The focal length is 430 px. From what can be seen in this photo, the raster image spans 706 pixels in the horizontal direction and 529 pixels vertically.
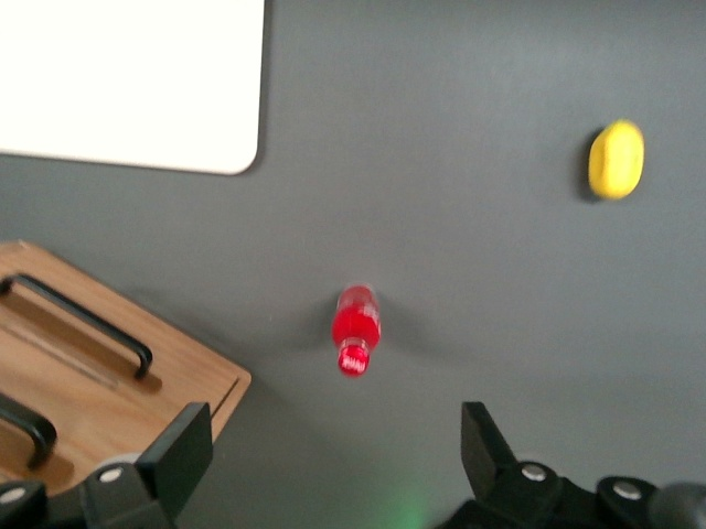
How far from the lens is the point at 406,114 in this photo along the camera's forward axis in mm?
506

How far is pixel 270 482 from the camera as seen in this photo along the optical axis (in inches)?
23.57

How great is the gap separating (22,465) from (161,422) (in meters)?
0.107

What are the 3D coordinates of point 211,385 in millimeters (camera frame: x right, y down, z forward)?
(-166, 136, 478)

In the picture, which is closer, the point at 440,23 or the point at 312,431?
the point at 440,23

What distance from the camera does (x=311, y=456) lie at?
0.592 metres

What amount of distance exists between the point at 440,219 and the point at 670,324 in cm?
34.0

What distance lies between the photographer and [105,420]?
0.344m

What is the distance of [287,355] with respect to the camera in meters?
0.564

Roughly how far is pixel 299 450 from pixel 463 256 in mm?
349

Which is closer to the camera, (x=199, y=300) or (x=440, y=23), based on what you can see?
(x=440, y=23)

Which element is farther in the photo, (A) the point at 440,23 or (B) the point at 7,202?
(B) the point at 7,202

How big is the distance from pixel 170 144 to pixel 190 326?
231 mm

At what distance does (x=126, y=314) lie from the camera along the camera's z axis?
1.680 ft

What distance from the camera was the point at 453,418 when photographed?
58.2 centimetres

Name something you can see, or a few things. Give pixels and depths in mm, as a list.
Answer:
- cream-white tray (131, 83): 498 mm
- coke bottle (356, 328): 407 mm

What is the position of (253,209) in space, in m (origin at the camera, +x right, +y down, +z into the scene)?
(-0.130, -0.069, 0.527)

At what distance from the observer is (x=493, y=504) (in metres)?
0.081
